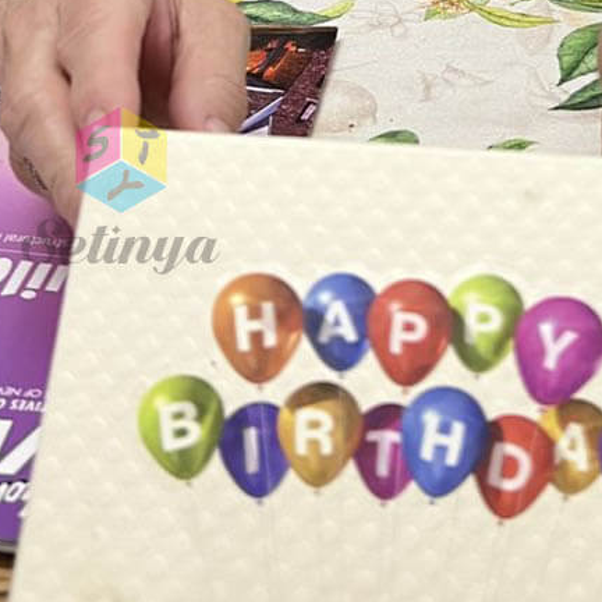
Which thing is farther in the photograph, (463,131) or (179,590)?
(463,131)

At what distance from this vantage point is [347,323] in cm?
41

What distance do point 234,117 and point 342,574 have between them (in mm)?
232

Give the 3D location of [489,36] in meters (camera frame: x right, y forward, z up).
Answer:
(0.11, 0.70, 0.15)

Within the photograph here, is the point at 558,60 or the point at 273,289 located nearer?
the point at 273,289

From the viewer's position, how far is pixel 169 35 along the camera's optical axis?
1.83ft

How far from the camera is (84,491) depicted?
1.30ft

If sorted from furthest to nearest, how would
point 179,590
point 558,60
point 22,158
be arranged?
point 558,60 > point 22,158 > point 179,590

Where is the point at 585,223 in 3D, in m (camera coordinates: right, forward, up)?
(0.09, 0.41, 0.03)

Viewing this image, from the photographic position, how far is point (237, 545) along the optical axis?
0.39 metres

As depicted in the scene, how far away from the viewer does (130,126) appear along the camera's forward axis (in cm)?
47

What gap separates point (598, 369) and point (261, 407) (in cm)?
11

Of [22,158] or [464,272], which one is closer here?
[464,272]

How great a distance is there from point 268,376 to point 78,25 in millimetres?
194

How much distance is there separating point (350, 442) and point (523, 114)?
1.01 feet

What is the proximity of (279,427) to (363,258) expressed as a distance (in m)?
0.06

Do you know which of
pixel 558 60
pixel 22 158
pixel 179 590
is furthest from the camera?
pixel 558 60

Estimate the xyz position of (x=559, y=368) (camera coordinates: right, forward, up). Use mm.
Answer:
(83, 398, -22)

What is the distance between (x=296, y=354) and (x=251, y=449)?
0.11ft

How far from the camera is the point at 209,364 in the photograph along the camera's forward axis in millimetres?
410

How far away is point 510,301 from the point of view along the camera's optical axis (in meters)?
0.41

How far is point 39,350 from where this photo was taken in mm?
542

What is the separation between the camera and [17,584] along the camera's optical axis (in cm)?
39
